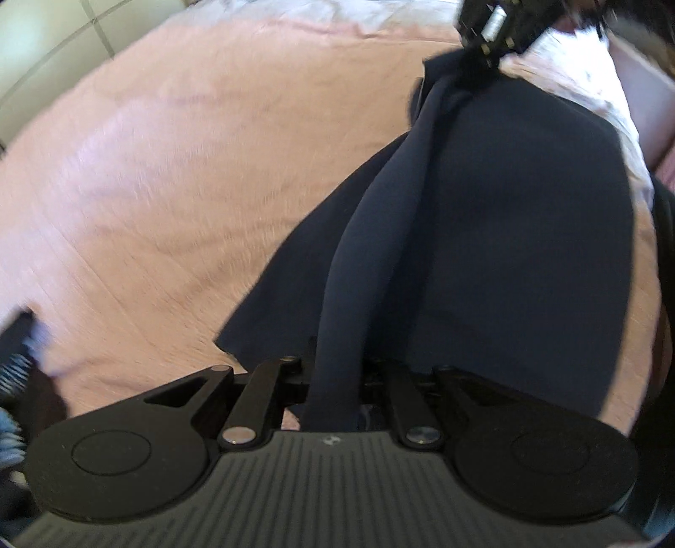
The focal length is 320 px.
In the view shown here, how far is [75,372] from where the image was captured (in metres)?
0.21

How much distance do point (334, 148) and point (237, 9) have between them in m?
0.87

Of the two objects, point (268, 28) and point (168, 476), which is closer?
point (168, 476)

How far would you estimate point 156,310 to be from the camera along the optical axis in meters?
0.23

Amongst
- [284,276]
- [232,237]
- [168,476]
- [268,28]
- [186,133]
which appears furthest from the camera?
[268,28]

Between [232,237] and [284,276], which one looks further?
[232,237]

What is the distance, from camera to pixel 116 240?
0.927 feet

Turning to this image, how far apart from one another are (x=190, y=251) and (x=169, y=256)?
2.4 cm

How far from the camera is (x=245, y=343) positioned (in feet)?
0.63

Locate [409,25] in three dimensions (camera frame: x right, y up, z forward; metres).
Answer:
(0.141, 0.460, 0.444)

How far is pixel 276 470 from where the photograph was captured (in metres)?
0.05

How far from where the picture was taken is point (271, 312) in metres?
0.20

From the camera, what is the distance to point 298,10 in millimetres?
580

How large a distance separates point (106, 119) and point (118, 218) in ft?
1.14

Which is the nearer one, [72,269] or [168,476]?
[168,476]

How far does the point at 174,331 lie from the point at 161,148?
0.27 meters

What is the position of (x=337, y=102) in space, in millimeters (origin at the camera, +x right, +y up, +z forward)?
(3, 197, 332)

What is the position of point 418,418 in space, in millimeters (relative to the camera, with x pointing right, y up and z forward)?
(19, -35, 65)

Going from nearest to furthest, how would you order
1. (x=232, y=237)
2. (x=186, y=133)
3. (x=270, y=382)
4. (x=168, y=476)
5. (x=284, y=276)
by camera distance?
(x=168, y=476), (x=270, y=382), (x=284, y=276), (x=232, y=237), (x=186, y=133)

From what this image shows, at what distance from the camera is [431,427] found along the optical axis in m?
0.06

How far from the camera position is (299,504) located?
0.04 metres

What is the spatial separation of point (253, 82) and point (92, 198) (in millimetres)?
288

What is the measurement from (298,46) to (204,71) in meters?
0.18
